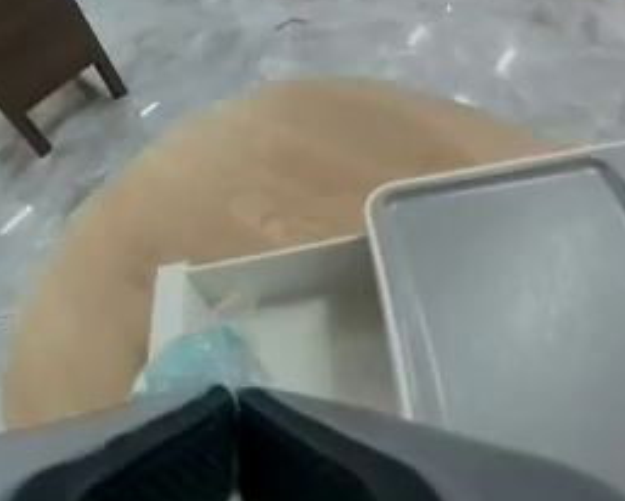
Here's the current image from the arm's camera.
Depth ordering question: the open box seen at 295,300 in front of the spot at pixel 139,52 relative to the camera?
Yes

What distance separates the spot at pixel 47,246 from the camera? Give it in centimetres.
96.3 centimetres

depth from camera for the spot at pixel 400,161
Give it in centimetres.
32.0 centimetres

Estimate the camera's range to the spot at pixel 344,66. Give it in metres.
1.200 metres

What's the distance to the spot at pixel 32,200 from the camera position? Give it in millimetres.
1091 millimetres

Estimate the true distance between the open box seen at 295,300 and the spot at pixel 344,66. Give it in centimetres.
117.5 centimetres

